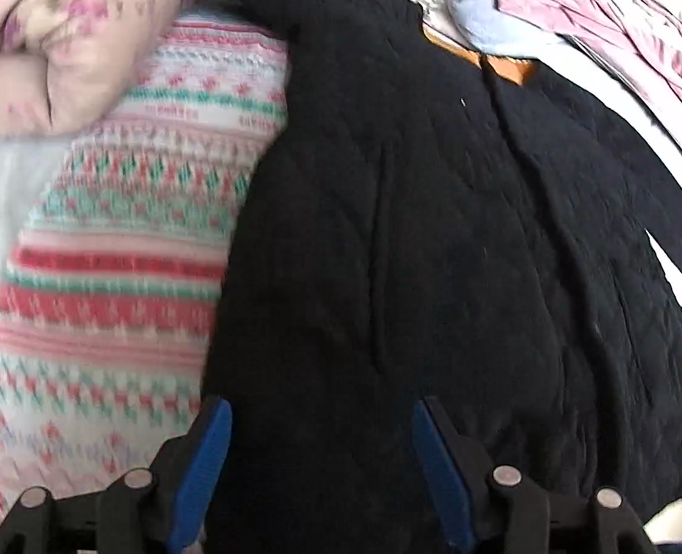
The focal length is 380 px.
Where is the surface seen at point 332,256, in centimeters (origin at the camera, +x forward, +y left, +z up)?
(20.0, 0.4, 1.1)

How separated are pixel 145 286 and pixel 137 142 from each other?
4.25 inches

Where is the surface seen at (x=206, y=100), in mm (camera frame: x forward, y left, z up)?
(241, 95, 130)

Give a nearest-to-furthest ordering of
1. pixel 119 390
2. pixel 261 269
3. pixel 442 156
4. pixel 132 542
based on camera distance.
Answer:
pixel 132 542 → pixel 119 390 → pixel 261 269 → pixel 442 156

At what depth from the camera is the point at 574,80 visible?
45.6 cm

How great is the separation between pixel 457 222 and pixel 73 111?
26.9 centimetres

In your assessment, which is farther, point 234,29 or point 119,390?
point 234,29

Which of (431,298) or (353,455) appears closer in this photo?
(353,455)

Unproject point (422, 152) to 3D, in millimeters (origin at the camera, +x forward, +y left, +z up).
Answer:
(277, -63, 96)

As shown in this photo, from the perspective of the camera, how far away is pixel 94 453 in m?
0.122

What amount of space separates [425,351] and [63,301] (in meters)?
0.187

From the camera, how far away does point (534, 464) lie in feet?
0.601

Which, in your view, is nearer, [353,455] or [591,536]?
[591,536]

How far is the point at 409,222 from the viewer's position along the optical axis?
0.757ft

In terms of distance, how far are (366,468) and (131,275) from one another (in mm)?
146

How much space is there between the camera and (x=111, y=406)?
0.442ft

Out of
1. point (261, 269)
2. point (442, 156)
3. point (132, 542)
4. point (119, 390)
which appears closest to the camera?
point (132, 542)

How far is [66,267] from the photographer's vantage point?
6.10 inches

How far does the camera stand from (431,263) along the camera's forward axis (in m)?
0.223

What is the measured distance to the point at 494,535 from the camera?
5.9 cm

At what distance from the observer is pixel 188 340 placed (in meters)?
0.162

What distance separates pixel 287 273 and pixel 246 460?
0.303ft

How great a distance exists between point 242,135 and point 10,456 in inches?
9.02
